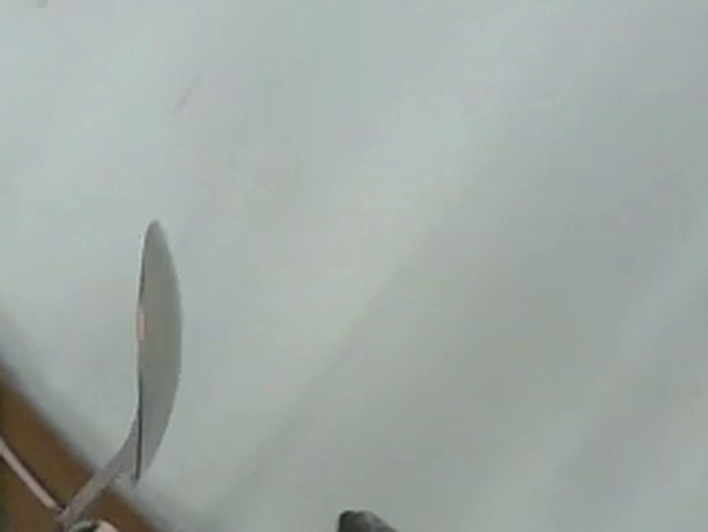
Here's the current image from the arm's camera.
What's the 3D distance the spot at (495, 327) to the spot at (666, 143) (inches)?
approximately 3.9 inches
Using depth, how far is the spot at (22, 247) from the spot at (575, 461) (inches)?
approximately 12.3 inches
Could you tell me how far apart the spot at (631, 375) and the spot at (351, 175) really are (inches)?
approximately 6.2 inches
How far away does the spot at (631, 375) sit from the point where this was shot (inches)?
approximately 16.3 inches
